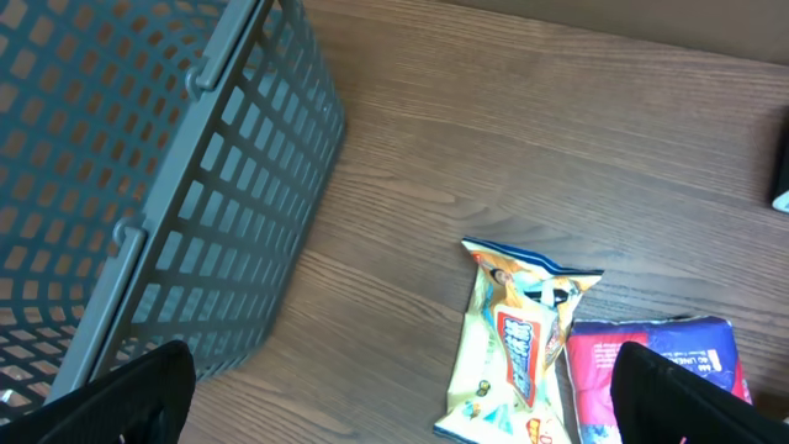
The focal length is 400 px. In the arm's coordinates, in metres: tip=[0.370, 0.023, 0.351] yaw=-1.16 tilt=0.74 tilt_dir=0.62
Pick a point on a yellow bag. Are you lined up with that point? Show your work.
Yellow bag: pixel (502, 396)
Spot straight below the gripper: (452, 338)
Gap right in the picture ≈ 0.048 m
Gap up in the picture ≈ -0.053 m
Picture right, in the arm's axes = (cos(yaw), sin(yaw)) = (cos(-1.16), sin(-1.16)) = (0.399, -0.917)
Picture up, in the arm's axes = (-sin(yaw), cos(yaw)) = (0.917, 0.399)
Move = gap right × picture right + gap up × picture up = 0.048 × (0.399, -0.917) + (-0.053) × (0.917, 0.399) = (-0.029, -0.065) m
New position = tip + move = (0.370, 0.023) + (-0.029, -0.065) = (0.341, -0.042) m
Length of the move = √((-0.029)² + (-0.065)²) = 0.071 m
Lined up (within 0.02 m)? 0.071 ≥ 0.02, so no
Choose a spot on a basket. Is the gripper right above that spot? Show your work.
Basket: pixel (181, 190)
Spot straight below the gripper: (452, 338)
Gap right in the picture ≈ -0.147 m
Gap up in the picture ≈ 0.087 m
Picture right, in the arm's axes = (cos(yaw), sin(yaw)) = (cos(-1.16), sin(-1.16)) = (0.399, -0.917)
Picture up, in the arm's axes = (-sin(yaw), cos(yaw)) = (0.917, 0.399)
Move = gap right × picture right + gap up × picture up = -0.147 × (0.399, -0.917) + 0.087 × (0.917, 0.399) = (0.021, 0.170) m
New position = tip + move = (0.370, 0.023) + (0.021, 0.170) = (0.391, 0.193) m
Length of the move = √(0.021² + 0.170²) = 0.171 m
Lined up (within 0.02 m)? 0.171 ≥ 0.02, so no
